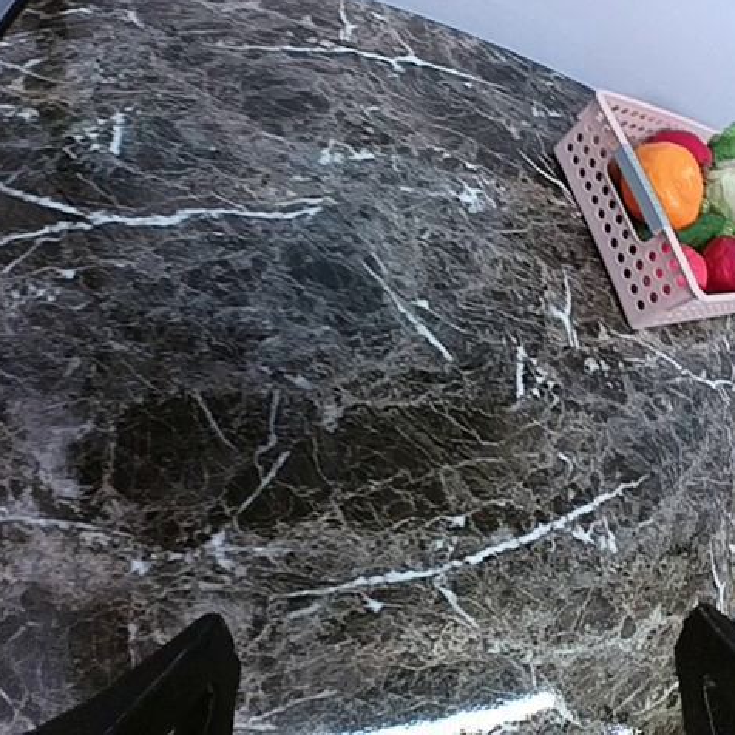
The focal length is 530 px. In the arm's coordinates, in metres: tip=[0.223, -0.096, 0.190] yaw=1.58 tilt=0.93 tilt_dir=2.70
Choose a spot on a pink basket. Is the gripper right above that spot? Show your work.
Pink basket: at (650, 272)
Where the gripper would land: (277, 596)
Offset right in the image ≈ 0.257 m
Offset up in the image ≈ 0.234 m
Image right, in the arm's axes = (cos(yaw), sin(yaw)) = (cos(1.58), sin(1.58)) = (-0.009, 1.000)
Image up, in the arm's axes = (-sin(yaw), cos(yaw)) = (-1.000, -0.009)
Move = offset right × image right + offset up × image up = 0.257 × (-0.009, 1.000) + 0.234 × (-1.000, -0.009) = (-0.236, 0.255) m
Goal = tip + move = (0.223, -0.096) + (-0.236, 0.255) = (-0.013, 0.159) m
Distance to move = √((-0.236)² + 0.255²) = 0.347 m
Lined up (within 0.02 m)? 0.347 ≥ 0.02, so no
